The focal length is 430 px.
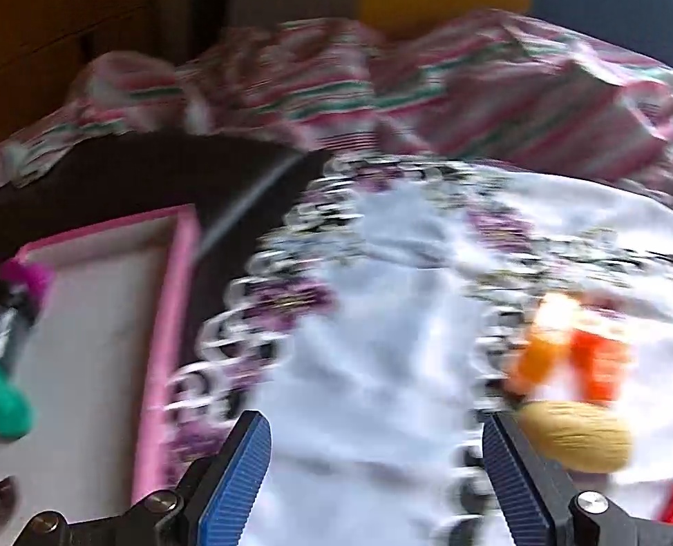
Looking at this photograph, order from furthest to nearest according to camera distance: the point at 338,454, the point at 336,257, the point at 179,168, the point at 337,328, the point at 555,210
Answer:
the point at 179,168 > the point at 555,210 > the point at 336,257 > the point at 337,328 > the point at 338,454

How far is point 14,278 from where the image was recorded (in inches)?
10.71

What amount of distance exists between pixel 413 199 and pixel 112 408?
0.32 metres

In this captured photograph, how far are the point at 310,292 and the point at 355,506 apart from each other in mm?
160

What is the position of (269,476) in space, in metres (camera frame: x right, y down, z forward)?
(-0.038, 0.109, 0.209)

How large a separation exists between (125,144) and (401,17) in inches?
24.85

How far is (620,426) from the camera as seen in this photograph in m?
0.20

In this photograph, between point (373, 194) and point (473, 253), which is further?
point (373, 194)

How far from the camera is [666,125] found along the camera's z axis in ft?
1.43

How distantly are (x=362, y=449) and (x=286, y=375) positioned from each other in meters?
0.07

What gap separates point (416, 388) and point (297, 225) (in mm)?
186

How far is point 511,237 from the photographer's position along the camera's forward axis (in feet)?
1.17

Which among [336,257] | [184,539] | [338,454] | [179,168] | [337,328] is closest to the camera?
[184,539]

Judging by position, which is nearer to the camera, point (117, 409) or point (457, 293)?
point (117, 409)

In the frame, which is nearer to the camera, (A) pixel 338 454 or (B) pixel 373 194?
(A) pixel 338 454

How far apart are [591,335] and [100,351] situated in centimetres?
35.2

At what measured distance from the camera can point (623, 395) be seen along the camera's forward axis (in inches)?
9.21

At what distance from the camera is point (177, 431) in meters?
0.23

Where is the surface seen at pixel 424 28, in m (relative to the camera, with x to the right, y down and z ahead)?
(0.178, -0.537, 0.801)

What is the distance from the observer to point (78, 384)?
253 mm

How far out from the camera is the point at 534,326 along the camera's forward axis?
249mm

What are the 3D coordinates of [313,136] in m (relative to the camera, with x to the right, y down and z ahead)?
(-0.036, -0.202, 0.605)

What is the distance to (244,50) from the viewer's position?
2.805 ft
